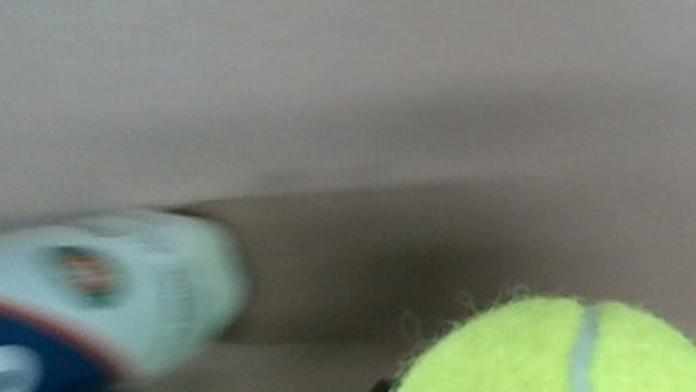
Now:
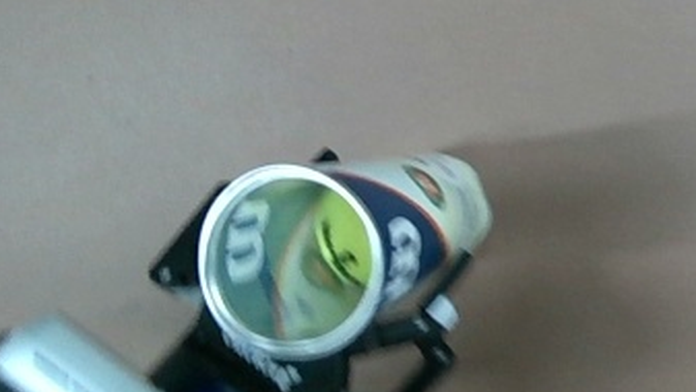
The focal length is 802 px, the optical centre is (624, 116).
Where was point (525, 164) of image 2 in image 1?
[295, 228]
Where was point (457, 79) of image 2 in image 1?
[214, 109]
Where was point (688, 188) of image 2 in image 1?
[501, 284]
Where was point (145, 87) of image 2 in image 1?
out of view
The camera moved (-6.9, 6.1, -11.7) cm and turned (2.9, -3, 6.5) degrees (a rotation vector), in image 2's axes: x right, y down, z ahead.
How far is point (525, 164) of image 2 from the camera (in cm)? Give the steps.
In image 1: (295, 228)
Lens distortion: small
Without the rotation = (295, 228) rotated by (-2.9, 3, -6.5) degrees = (357, 301)
Shift in x = 357 - 525 = -168 px
Pixels from centre = 357 - 624 = -267 px
Depth = (focal length * move right - pixels from centre * move ahead) / shift = (802 * (-6.9) - (-267) * (-11.7)) / (-168) = (-5533.8 - 3123.9) / (-168) = -8657.7 / (-168) = 51.5 cm
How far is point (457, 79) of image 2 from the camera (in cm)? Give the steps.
In image 1: (214, 109)
Lens distortion: small
Without the rotation = (214, 109) rotated by (-2.9, 3, -6.5) degrees = (269, 192)
Shift in x = 269 - 457 = -188 px
Pixels from centre = 269 - 624 = -355 px
Depth = (focal length * move right - pixels from centre * move ahead) / shift = (802 * (-6.9) - (-355) * (-11.7)) / (-188) = (-5533.8 - 4153.5) / (-188) = -9687.3 / (-188) = 51.5 cm
